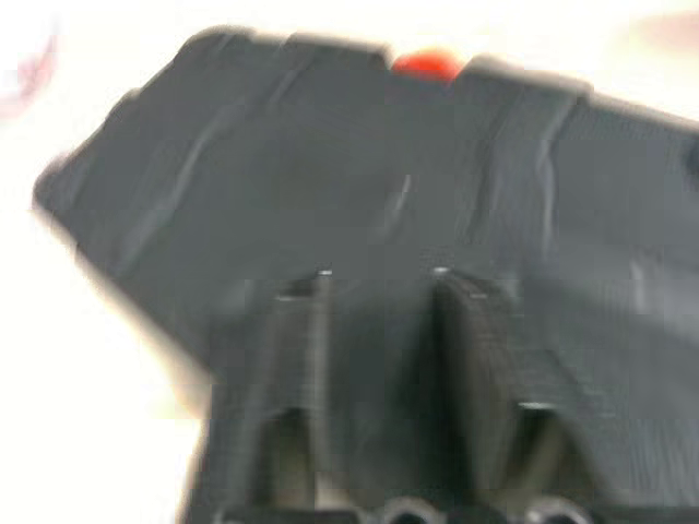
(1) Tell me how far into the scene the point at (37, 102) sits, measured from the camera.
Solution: ~27.5 cm.
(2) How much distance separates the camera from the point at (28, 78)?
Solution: ~29.7 cm.
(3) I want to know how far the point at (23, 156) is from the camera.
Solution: ~23.9 cm.
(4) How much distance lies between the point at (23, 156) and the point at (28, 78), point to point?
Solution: ~9.9 cm.
